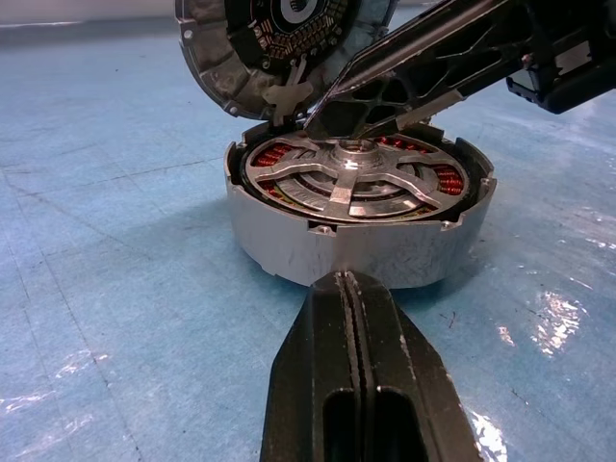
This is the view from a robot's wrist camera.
Q1. I want the one farther from the camera, the point at [376, 379] or the point at [253, 110].
1: the point at [376, 379]
2: the point at [253, 110]
A1. 2

Q2. Please determine how far apart the point at [204, 130] and the point at [253, 110] are.
1: 4.8 cm
2: 10.0 cm
3: 20.6 cm
A2. 2

Q3. Please tell me the depth of the point at [204, 130] as seen from the camera.
1: 22.9 cm
2: 40.8 cm
A3. 1

Q4. Check if the point at [71, 95] is closer to camera than the point at [325, 158].
1: No
2: Yes
A4. 1

Q5. At what distance from the camera does the point at [352, 218] appear?
1: 10.4 cm
2: 5.0 cm
A5. 1

Q6. How far away does the point at [377, 360] sit from the point where this was shot?
1: 9.4 cm
2: 3.0 cm
3: 4.4 cm
4: 6.4 cm
A6. 4

